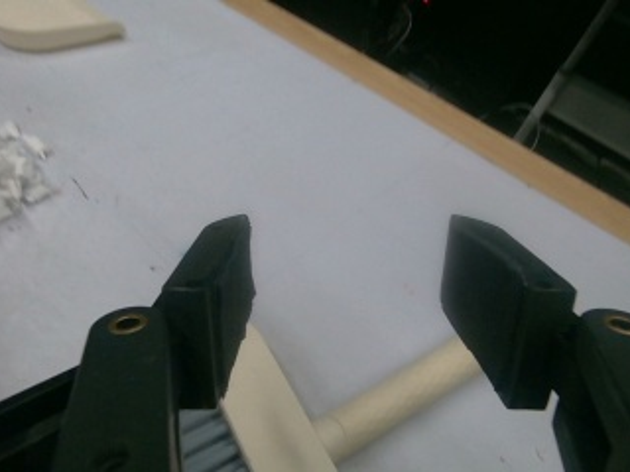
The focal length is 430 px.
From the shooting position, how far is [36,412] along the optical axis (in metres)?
0.062

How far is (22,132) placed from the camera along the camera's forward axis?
29.9 cm

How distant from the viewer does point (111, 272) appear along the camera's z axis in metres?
0.240

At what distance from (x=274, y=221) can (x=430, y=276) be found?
0.363ft

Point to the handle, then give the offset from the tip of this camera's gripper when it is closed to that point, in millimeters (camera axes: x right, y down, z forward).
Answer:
(400,392), offset (36, 75, 111)

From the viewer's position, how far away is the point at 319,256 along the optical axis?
0.910 feet

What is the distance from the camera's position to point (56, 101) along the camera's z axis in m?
0.329

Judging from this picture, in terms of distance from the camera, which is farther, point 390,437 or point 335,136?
point 335,136

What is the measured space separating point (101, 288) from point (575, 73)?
1.619 m

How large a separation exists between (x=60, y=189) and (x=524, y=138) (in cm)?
164.0

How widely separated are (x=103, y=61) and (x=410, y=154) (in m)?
0.285

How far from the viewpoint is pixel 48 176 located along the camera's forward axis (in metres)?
0.277

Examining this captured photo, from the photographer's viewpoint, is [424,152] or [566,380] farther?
[424,152]

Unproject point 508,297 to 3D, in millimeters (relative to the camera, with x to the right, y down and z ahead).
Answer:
(35, 11, 78)

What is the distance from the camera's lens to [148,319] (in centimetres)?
6.9

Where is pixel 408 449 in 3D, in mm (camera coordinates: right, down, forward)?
(46, 104, 208)

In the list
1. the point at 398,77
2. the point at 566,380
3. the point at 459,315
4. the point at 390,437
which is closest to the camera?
the point at 566,380

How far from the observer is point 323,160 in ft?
1.136
